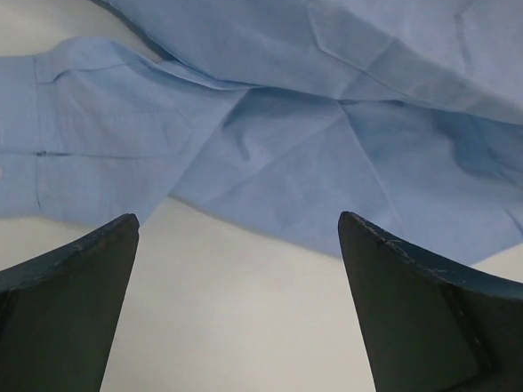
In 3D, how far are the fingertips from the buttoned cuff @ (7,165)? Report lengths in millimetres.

178

